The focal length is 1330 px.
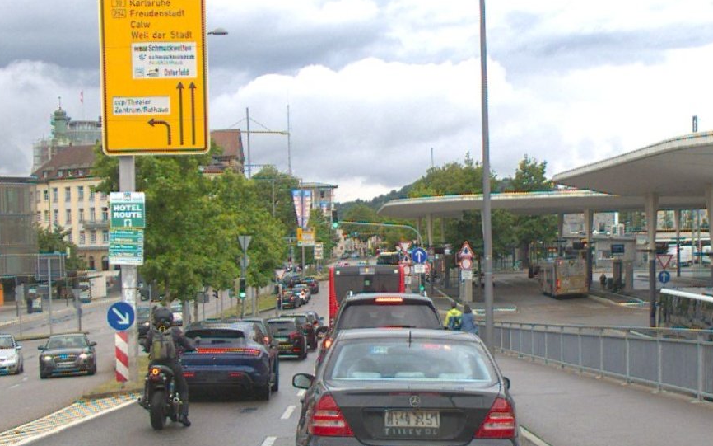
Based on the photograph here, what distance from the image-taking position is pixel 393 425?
9161 mm

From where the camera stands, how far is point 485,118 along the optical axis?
23934 mm

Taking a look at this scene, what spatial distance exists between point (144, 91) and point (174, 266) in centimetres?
1104

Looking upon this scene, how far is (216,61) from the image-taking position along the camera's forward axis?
29517mm

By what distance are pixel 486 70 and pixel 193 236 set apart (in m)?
17.8

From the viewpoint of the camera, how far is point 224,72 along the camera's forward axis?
29.9 m

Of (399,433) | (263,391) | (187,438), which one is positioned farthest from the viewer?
(263,391)

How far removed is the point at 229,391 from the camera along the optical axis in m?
23.6

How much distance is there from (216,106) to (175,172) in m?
9.81

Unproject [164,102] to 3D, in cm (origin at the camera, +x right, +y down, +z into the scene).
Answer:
(-419, -249, 2930)

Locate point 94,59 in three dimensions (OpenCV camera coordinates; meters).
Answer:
(-5.69, -3.36, 29.23)

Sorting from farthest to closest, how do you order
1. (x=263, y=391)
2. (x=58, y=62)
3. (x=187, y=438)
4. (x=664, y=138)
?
1. (x=664, y=138)
2. (x=58, y=62)
3. (x=263, y=391)
4. (x=187, y=438)

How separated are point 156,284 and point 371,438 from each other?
33.6 m

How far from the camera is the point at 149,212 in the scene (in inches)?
1557

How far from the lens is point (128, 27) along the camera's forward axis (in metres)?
29.3

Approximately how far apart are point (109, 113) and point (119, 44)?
4.63ft

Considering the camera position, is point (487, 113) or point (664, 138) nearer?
point (487, 113)

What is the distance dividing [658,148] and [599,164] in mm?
10591

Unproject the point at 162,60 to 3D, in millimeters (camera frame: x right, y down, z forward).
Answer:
(-4205, -3352, 29297)

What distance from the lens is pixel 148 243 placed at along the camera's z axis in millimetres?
39580

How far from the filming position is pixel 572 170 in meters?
61.1

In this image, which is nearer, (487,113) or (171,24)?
(487,113)
